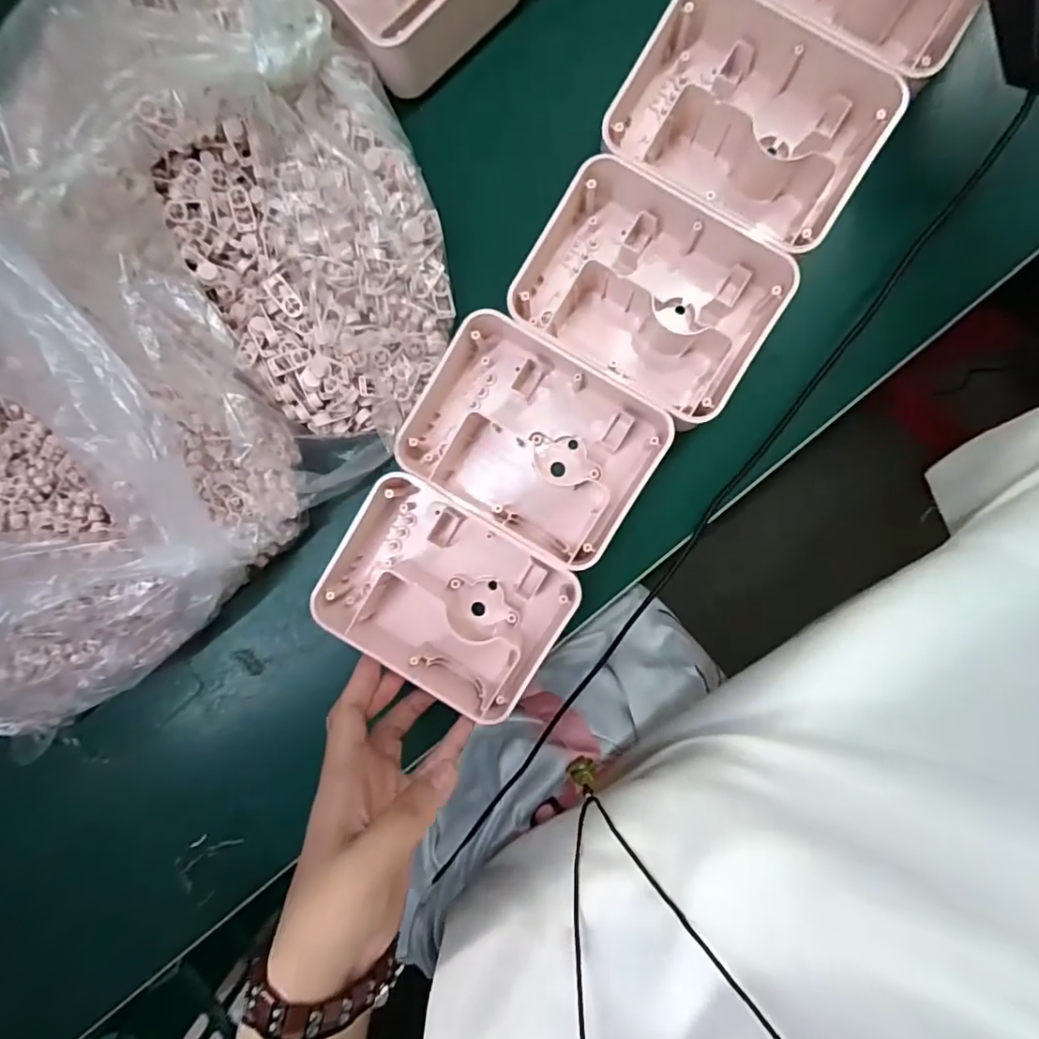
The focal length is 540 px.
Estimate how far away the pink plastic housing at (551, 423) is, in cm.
30.8
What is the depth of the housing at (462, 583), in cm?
31.6
